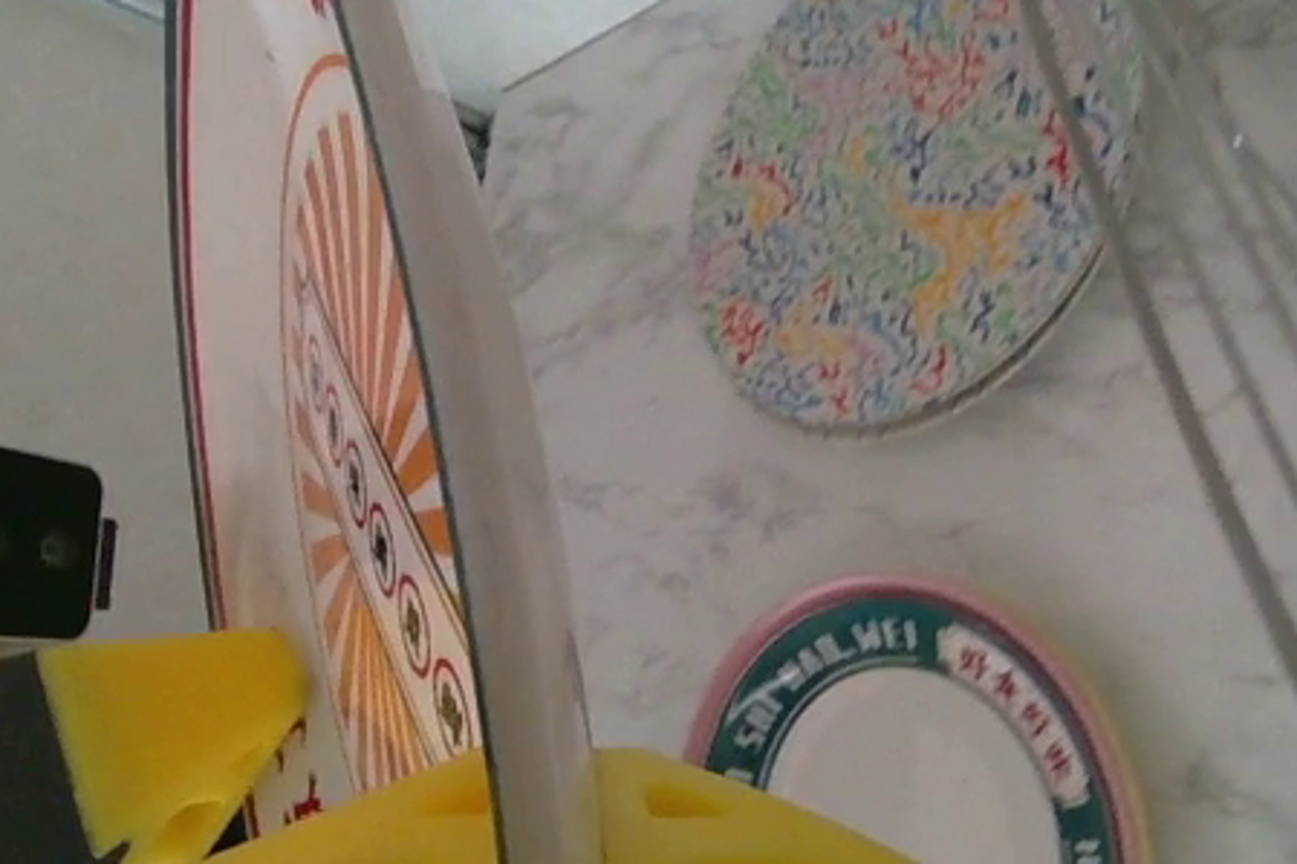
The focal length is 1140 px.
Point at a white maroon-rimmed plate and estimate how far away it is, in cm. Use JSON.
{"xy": [888, 703], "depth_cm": 45.4}
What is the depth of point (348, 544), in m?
0.16
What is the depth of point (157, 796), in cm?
17.2
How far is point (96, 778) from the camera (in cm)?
17.1
